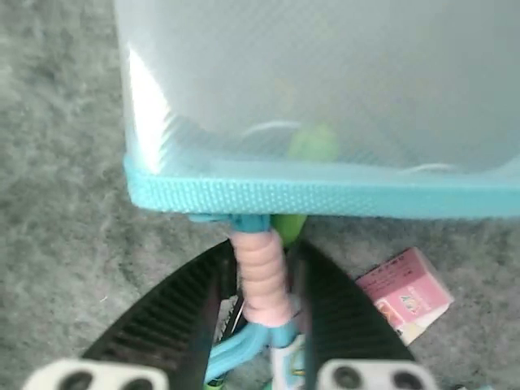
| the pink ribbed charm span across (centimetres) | 1.5 |
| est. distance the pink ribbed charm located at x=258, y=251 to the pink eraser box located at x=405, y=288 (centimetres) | 5.2 |
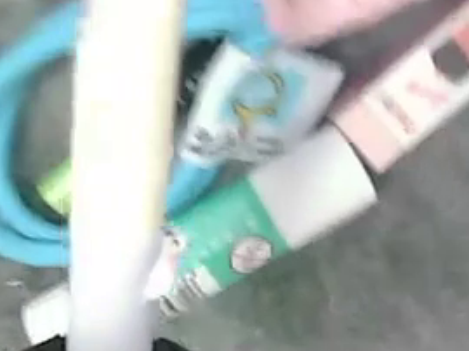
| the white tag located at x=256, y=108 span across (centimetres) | 2.9 |
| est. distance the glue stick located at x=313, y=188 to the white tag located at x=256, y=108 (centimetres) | 2.2 |
